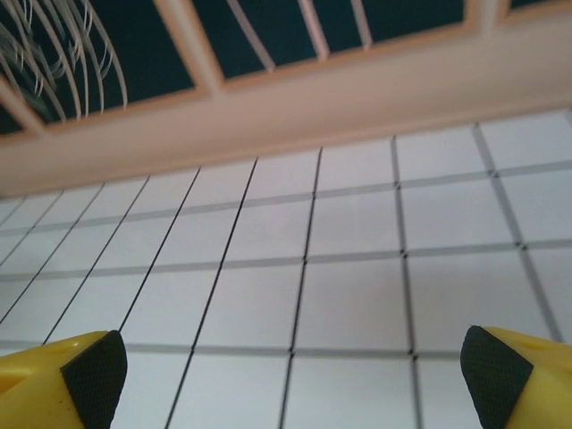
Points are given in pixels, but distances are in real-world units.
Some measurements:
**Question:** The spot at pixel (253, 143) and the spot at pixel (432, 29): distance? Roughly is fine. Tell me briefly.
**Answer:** Roughly 287mm in a straight line.

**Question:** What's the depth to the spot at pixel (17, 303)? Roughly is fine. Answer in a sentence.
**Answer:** The depth is 467mm.

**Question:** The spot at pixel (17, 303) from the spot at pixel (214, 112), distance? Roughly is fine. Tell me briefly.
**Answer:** Roughly 377mm.

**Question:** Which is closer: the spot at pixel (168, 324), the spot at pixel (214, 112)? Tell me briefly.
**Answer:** The spot at pixel (168, 324), by the look of it.

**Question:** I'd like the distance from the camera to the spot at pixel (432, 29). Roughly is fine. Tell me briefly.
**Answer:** Close to 409mm.

